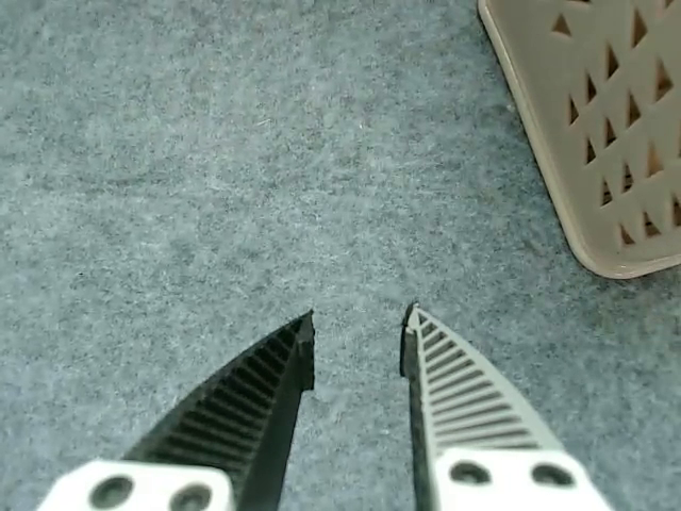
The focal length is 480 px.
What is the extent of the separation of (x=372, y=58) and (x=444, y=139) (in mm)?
52

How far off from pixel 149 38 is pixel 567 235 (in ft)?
0.706

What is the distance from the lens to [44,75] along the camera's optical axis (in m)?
0.240

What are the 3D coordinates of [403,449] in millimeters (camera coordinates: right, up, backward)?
(25, -76, -185)

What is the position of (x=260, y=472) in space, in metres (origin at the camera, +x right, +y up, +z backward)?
(-0.014, -0.040, -0.087)

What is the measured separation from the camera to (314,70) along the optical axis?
226mm

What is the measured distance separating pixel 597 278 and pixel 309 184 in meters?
0.125

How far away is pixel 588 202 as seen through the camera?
184 millimetres

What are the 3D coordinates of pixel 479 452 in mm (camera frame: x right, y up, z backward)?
(23, -32, -79)

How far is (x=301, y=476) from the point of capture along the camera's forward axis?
0.187m

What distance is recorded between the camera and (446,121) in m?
0.213

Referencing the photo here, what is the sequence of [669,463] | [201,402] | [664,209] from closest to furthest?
[201,402] < [664,209] < [669,463]

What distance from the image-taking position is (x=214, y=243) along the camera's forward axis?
0.693ft

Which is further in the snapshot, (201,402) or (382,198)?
(382,198)

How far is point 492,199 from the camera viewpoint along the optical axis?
8.00 inches

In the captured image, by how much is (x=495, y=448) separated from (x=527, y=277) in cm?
12.4

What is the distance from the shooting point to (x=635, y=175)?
155 mm

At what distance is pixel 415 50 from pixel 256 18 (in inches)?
3.11

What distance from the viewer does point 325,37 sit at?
0.229 metres

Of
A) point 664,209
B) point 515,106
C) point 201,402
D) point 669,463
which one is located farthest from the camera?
point 515,106

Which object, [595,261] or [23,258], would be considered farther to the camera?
[23,258]

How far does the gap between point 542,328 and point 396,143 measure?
0.323 feet

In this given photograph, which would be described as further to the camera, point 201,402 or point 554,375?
point 554,375
